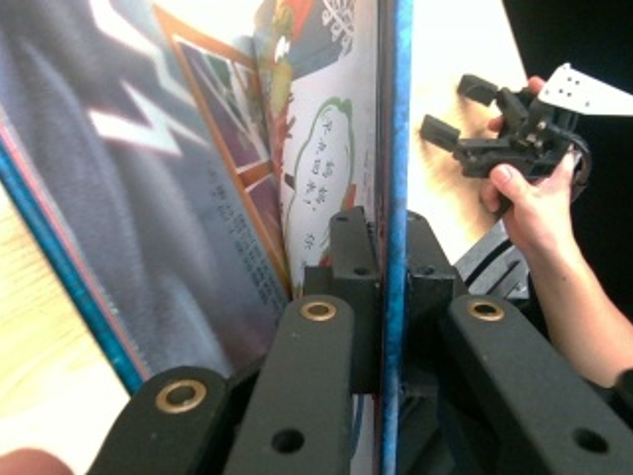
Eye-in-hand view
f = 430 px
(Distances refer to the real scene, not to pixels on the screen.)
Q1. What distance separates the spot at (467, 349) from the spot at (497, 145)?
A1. Around 14.7 inches.

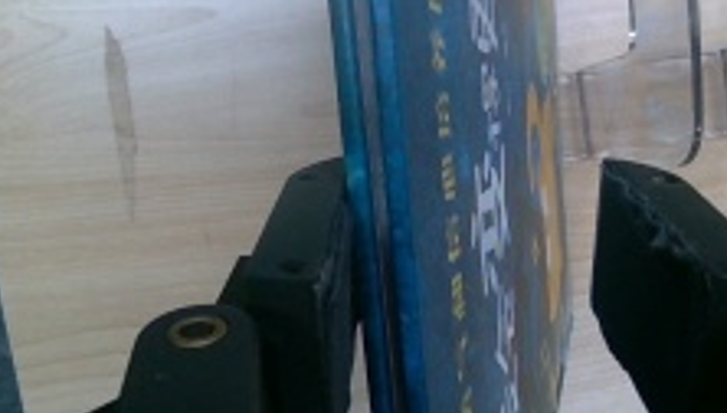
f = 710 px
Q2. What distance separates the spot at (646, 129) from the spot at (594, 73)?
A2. Around 1.6 inches.

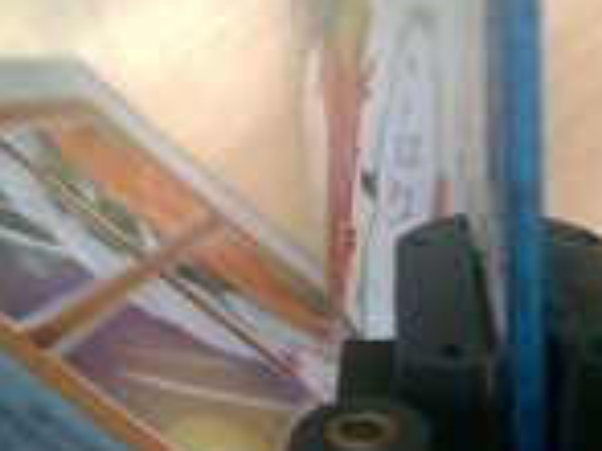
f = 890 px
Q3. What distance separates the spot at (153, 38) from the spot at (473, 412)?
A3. Around 12.3 inches.

